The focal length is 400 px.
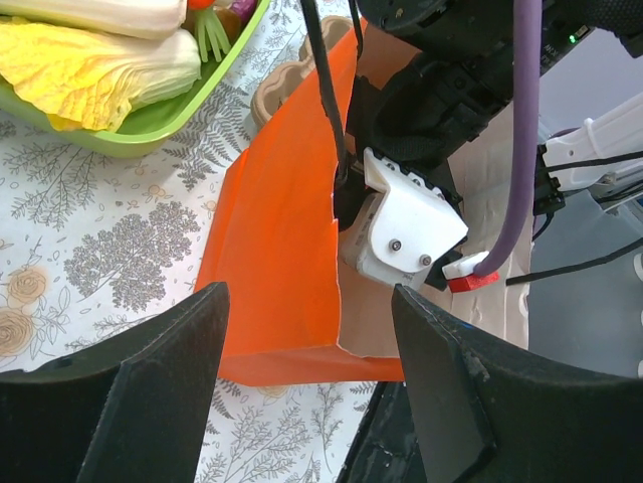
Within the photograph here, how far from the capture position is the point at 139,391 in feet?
0.25

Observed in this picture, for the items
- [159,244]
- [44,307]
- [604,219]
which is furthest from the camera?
[604,219]

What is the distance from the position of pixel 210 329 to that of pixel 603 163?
1.588 ft

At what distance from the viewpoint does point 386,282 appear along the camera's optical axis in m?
0.20

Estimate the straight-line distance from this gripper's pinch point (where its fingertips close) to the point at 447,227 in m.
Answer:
0.09

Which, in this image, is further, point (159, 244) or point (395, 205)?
point (159, 244)

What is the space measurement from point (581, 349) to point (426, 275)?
0.60 metres

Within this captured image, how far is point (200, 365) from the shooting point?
4.53 inches

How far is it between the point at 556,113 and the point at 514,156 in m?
0.77

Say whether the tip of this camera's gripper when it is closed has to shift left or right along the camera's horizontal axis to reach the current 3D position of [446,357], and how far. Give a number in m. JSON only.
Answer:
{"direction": "right", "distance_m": 0.032}

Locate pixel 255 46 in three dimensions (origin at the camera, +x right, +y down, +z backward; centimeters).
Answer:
(-7.7, -26.2, -51.9)

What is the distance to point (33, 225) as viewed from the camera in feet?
1.15

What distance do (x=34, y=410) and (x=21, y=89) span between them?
302 millimetres

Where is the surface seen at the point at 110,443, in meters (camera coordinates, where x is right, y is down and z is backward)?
(-0.034, 0.033, -0.065)

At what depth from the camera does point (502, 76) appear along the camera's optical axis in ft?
0.64

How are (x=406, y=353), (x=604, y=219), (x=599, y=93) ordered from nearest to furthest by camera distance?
1. (x=406, y=353)
2. (x=599, y=93)
3. (x=604, y=219)

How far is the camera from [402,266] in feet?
0.63

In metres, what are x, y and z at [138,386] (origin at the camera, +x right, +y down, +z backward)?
(-0.034, 0.027, -0.075)

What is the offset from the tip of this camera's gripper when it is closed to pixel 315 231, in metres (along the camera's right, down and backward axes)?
(0.003, -0.025, -0.046)

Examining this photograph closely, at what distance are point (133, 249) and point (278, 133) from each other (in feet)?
0.64

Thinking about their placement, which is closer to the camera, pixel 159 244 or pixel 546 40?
pixel 546 40

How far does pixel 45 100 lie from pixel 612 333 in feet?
2.83

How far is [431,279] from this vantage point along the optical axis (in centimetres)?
20.3

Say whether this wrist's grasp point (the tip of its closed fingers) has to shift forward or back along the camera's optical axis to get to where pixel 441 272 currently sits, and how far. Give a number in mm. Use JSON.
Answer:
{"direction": "forward", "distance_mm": 52}

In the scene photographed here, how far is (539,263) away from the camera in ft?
2.12

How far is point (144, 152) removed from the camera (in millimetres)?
374
